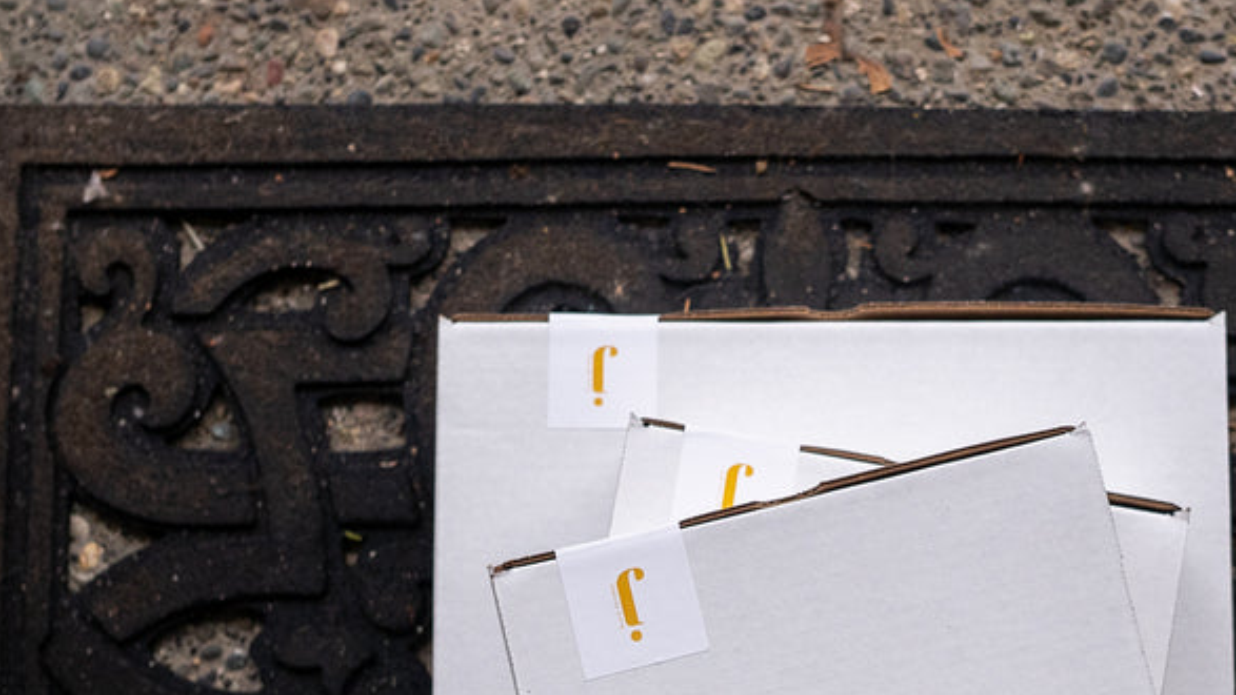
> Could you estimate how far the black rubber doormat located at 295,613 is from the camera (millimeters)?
868 mm.
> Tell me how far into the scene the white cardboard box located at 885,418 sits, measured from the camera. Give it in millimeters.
698 mm.
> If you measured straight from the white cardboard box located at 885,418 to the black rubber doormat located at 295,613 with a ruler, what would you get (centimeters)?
32.3 cm.
